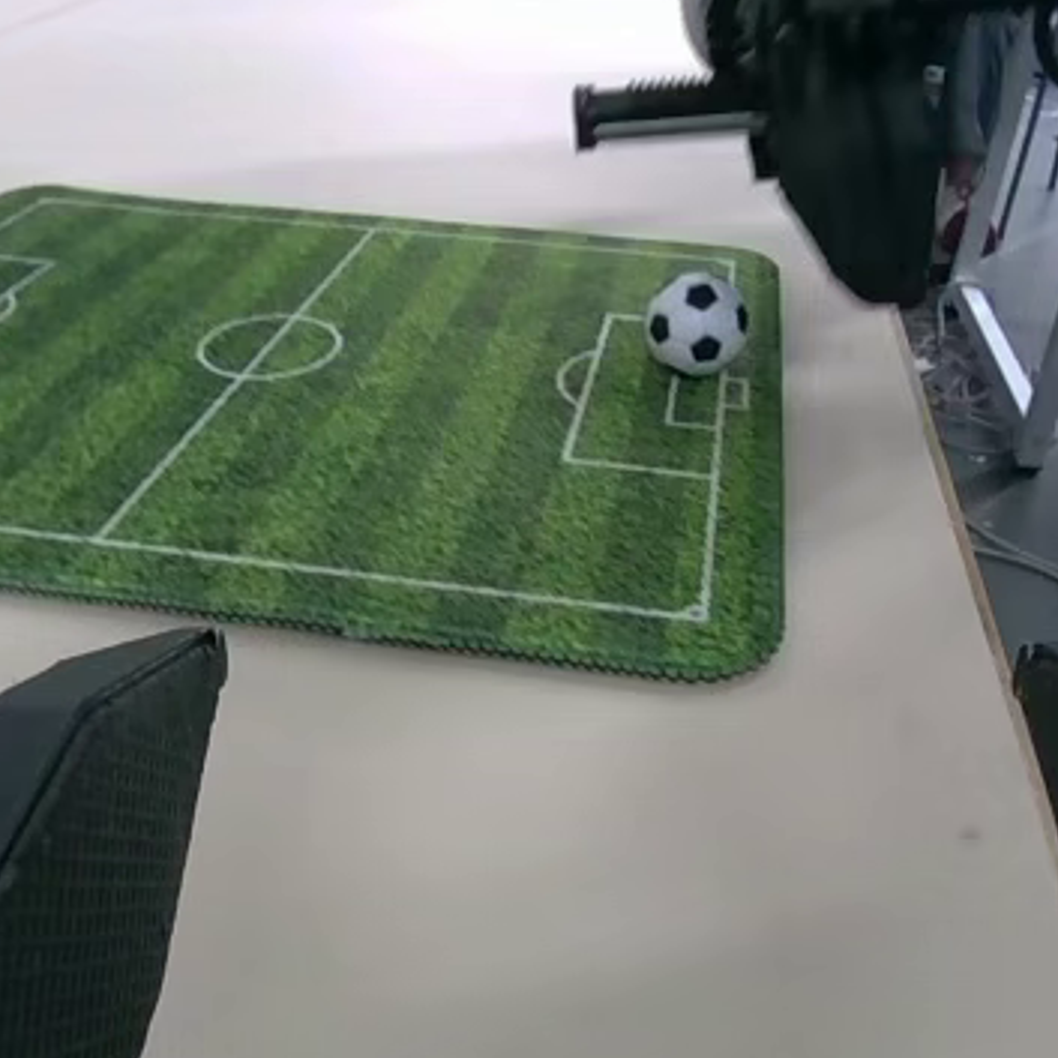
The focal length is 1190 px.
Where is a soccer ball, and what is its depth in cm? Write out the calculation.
Location: (696, 316)
Edges: (651, 301), (743, 346)
Span in the image = √((743 - 651)² + (346 - 301)²) = 102 px
Physical span ≈ 2.3 cm
Depth = focal length · physical span / span in the image = 1190 · 2.3 / 102 = 26.8 cm
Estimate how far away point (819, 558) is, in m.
0.211
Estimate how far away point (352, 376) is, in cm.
26.3
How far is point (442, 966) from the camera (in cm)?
14.0
